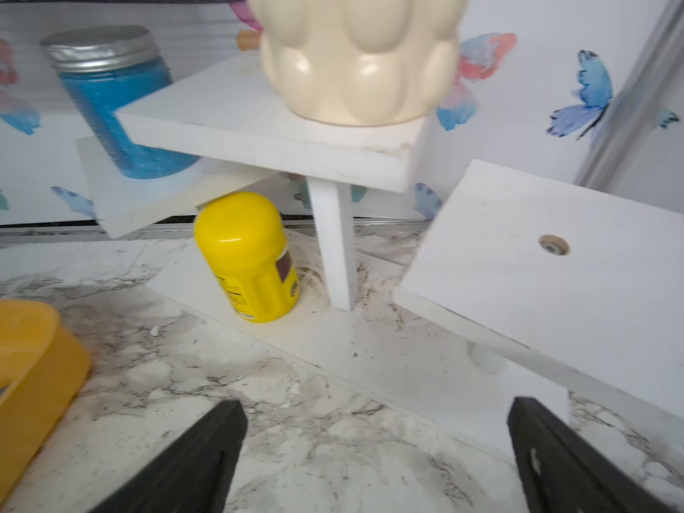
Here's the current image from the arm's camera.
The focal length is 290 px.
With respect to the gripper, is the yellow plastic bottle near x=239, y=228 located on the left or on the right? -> left
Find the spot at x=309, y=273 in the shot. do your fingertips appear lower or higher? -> lower
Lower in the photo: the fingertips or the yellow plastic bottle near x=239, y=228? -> the fingertips
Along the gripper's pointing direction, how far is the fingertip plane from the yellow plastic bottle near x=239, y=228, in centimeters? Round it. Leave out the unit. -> 16
